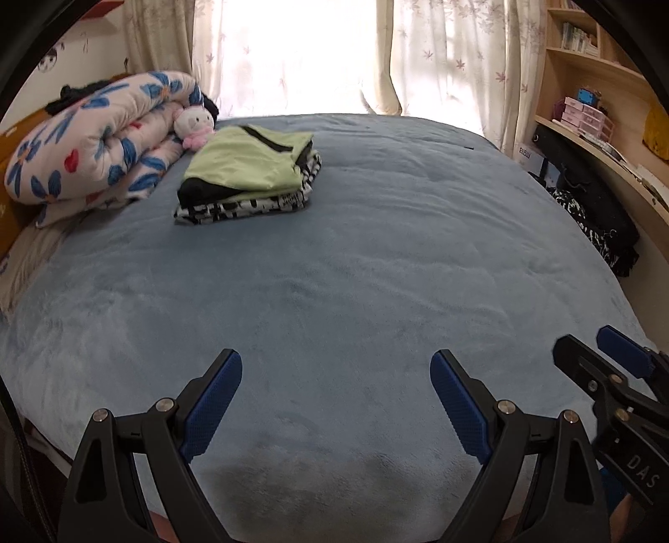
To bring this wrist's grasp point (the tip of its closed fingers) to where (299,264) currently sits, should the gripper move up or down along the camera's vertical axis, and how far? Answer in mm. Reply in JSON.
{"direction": "up", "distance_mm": 64}

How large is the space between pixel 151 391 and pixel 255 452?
0.486 feet

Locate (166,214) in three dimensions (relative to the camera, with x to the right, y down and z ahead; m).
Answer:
(-0.392, -0.163, 0.500)

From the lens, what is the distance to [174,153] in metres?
0.694

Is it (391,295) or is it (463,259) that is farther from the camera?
(463,259)

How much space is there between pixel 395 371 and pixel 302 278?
0.181m

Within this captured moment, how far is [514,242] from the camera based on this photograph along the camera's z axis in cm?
45.1

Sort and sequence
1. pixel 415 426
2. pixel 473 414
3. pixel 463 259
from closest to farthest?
pixel 473 414
pixel 415 426
pixel 463 259

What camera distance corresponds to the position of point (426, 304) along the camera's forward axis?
0.337m

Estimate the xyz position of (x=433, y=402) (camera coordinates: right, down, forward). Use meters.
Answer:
(0.107, 0.127, 0.240)

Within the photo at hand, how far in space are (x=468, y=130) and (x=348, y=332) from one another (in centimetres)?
138.9

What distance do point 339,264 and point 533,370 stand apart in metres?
0.326

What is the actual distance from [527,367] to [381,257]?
27.8 cm

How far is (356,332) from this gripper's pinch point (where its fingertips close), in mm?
179

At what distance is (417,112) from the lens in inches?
42.77

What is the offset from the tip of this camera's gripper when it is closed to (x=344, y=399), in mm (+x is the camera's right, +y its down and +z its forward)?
(12, 84, 115)

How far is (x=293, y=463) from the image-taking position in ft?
0.646

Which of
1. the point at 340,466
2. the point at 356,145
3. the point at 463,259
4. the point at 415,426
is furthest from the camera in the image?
the point at 356,145

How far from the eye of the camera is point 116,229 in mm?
471

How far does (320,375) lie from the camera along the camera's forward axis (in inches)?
10.44

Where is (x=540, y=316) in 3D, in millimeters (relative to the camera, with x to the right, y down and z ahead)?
(340, 53, 319)

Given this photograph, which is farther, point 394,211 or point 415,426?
point 394,211

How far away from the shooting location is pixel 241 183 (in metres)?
0.441

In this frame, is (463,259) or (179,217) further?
(179,217)

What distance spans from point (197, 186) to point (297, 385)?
418 mm

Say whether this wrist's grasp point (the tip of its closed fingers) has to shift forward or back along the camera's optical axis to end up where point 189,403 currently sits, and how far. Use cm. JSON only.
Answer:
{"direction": "back", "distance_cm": 5.8}

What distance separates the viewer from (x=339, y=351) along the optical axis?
0.286 meters
